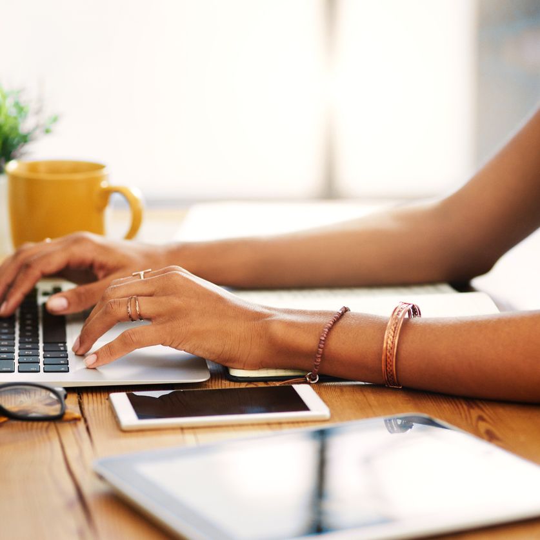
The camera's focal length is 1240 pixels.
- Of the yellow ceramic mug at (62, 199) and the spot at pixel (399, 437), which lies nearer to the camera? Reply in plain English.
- Should be the spot at pixel (399, 437).
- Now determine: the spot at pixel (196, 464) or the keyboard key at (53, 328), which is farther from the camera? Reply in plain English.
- That's the keyboard key at (53, 328).
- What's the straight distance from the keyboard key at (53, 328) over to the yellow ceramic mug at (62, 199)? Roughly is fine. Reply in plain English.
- About 24 cm.
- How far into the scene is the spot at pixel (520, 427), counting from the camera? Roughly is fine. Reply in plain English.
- Approximately 79 cm.
